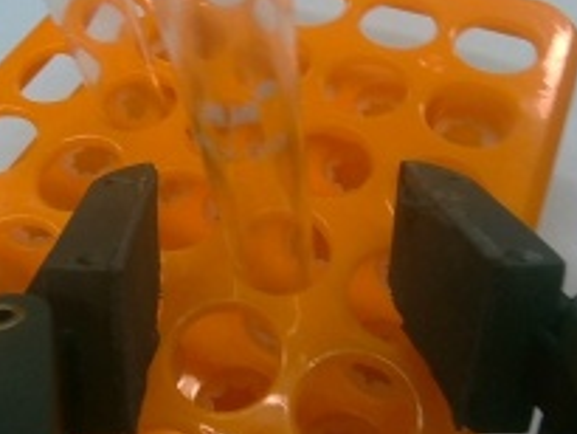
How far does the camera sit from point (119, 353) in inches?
2.86

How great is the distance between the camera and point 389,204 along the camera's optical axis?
118 millimetres

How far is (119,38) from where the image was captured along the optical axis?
4.60 inches

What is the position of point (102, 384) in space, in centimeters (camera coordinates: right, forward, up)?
(-2.3, 7.4, -2.1)

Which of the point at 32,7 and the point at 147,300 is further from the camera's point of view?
the point at 32,7

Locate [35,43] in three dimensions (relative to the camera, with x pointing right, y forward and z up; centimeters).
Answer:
(-6.2, 14.5, 4.3)

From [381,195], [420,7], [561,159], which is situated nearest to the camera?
[381,195]

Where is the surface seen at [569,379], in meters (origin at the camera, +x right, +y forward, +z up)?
(0.030, 0.068, -0.017)

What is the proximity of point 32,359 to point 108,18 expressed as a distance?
0.235ft

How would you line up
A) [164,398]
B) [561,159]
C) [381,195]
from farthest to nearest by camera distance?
1. [561,159]
2. [381,195]
3. [164,398]

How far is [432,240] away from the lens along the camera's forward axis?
0.084 meters

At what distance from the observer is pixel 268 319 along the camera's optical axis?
0.344 ft

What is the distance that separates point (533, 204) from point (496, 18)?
0.171ft

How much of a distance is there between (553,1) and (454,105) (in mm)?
121

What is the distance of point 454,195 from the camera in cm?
8.6

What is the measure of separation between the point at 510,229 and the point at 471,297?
1.0 centimetres

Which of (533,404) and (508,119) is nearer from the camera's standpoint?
(533,404)

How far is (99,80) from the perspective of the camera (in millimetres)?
126

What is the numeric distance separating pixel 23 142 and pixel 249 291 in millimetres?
63

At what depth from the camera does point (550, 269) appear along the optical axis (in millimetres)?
71

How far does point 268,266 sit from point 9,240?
5.2 cm

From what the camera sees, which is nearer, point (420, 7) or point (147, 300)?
point (147, 300)

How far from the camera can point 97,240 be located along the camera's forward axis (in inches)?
2.98
